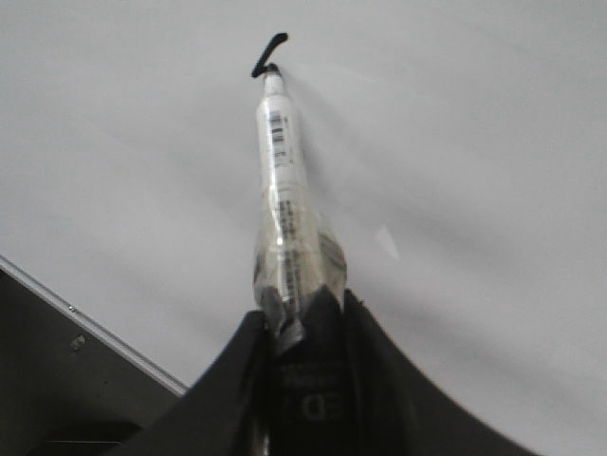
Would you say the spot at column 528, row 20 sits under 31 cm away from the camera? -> yes
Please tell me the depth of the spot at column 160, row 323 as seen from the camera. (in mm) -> ~319 mm
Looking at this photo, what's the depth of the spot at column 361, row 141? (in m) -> ~0.201 m
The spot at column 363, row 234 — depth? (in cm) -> ~20.8 cm
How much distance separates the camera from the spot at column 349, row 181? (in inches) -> ~8.1 in
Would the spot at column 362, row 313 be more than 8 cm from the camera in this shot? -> yes
